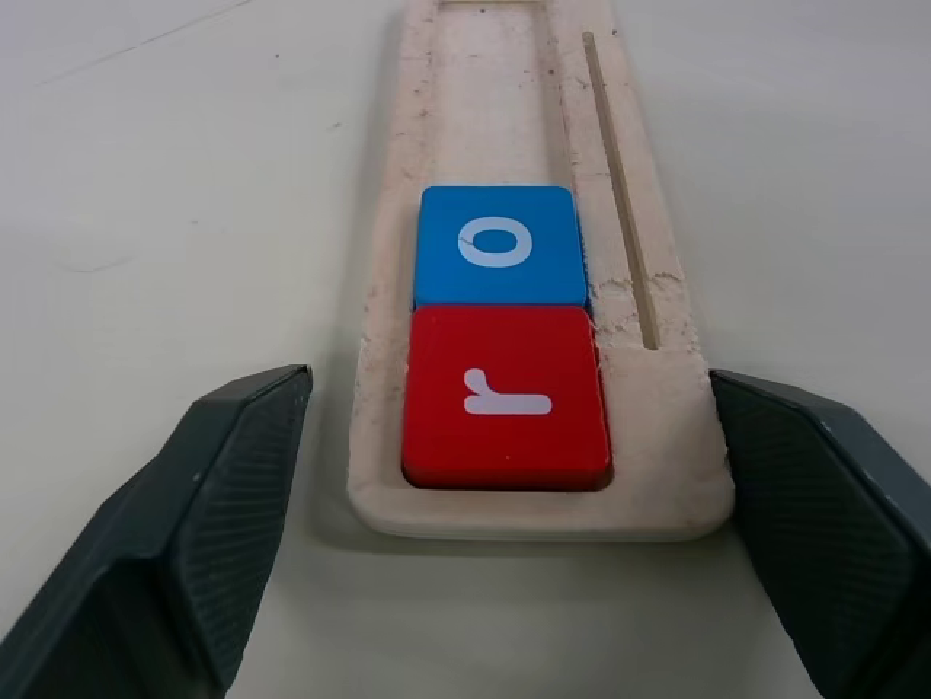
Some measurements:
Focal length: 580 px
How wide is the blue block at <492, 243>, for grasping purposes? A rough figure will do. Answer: 0.03 metres
